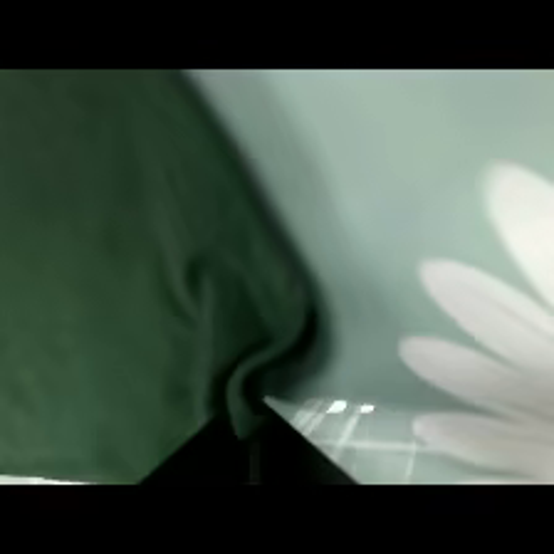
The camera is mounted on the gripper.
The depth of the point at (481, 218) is 11.0 centimeters.
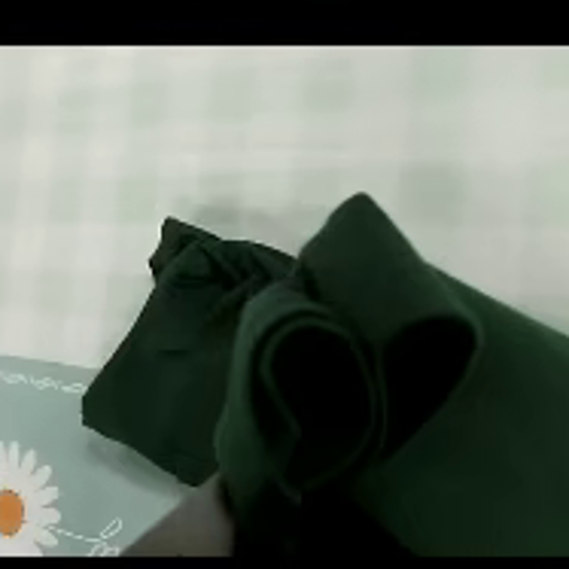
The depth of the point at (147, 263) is 53.8 centimeters.
